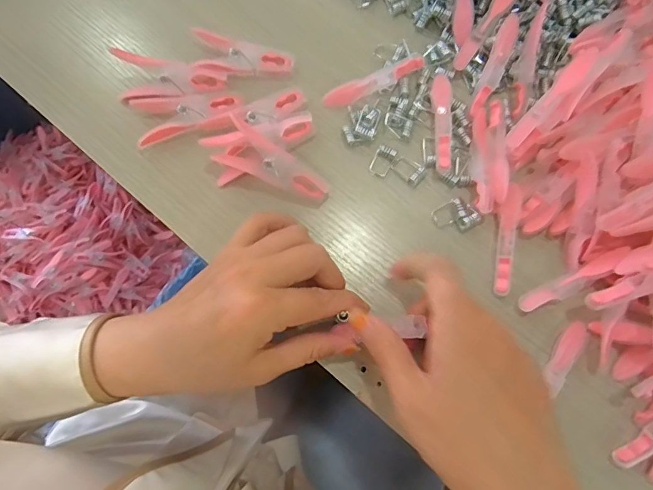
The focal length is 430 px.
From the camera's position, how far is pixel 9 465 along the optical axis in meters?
0.219

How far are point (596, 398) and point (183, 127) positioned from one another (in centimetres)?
33.4

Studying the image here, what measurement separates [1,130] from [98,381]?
2.992ft

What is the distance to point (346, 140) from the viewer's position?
31.7cm

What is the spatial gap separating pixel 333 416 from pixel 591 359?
27.0 cm

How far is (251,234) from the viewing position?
0.276 meters

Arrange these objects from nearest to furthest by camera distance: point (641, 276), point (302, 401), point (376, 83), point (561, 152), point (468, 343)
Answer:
1. point (468, 343)
2. point (641, 276)
3. point (561, 152)
4. point (376, 83)
5. point (302, 401)

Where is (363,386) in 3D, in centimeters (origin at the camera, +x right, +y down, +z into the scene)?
(2.4, 9.1, 27.7)

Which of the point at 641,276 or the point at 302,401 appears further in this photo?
the point at 302,401

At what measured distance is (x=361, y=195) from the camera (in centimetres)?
31.0

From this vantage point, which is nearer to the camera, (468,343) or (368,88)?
(468,343)

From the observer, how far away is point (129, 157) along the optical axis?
1.028 feet

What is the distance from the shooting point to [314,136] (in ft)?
1.043

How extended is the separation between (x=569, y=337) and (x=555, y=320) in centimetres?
1.3

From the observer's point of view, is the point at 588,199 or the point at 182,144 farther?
the point at 182,144

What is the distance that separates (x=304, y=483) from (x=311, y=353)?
0.184 metres

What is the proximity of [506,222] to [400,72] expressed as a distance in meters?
0.133

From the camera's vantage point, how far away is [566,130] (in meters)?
0.298

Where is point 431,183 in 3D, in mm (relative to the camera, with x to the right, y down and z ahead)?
(76, -44, 312)

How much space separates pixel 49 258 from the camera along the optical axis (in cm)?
72.8

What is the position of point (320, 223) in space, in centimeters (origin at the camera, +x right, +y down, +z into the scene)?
(-0.4, -1.5, 30.4)

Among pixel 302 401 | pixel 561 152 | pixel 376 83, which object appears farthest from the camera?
pixel 302 401

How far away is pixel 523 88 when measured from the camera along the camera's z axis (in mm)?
316
